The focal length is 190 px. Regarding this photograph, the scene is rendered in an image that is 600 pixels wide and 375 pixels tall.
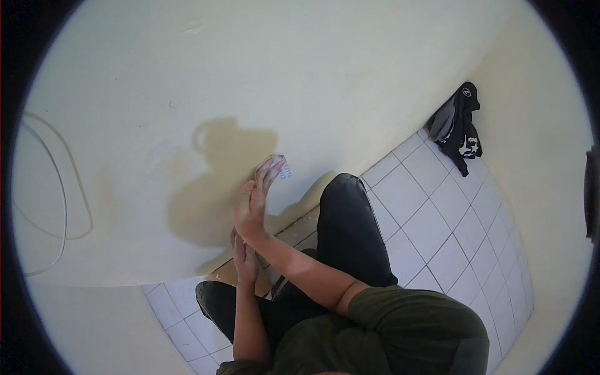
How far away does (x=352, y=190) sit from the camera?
1.779 ft

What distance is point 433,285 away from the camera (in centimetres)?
89.6

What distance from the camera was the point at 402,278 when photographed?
36.91 inches

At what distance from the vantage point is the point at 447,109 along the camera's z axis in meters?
0.930

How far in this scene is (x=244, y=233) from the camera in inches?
13.88

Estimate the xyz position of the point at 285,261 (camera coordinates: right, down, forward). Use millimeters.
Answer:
(-40, 138, 373)

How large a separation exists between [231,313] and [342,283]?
36.5 centimetres

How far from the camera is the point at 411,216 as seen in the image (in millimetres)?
1027

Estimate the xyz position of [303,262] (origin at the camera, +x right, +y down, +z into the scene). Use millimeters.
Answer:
(-3, 140, 371)

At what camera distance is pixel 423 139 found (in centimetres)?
114.4

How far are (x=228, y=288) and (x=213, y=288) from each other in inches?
2.65

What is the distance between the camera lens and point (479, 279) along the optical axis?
82.7 centimetres

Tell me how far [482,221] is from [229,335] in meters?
1.633

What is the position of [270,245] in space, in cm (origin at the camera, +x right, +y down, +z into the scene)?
(-6.8, 10.2, 36.5)

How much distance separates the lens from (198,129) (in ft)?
0.659
